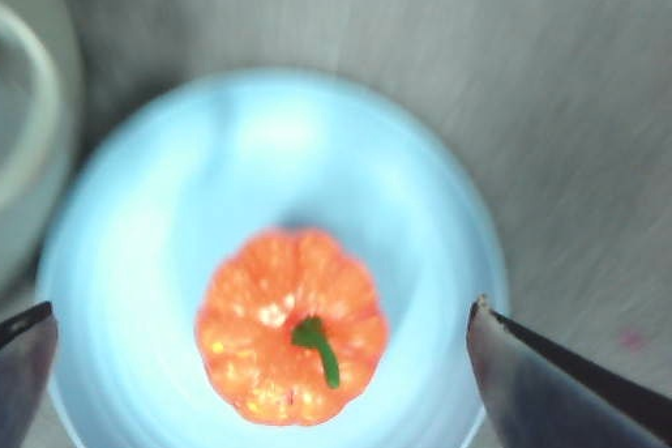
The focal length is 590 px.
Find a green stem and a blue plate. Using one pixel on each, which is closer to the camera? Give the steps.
Green stem: at (308, 336), depth ≈ 21.5 cm
Blue plate: at (235, 154), depth ≈ 28.9 cm
Depths: 21.5 < 28.9
Closer: green stem
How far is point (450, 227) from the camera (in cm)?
27.1
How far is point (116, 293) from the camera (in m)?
0.278
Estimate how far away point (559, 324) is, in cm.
27.2
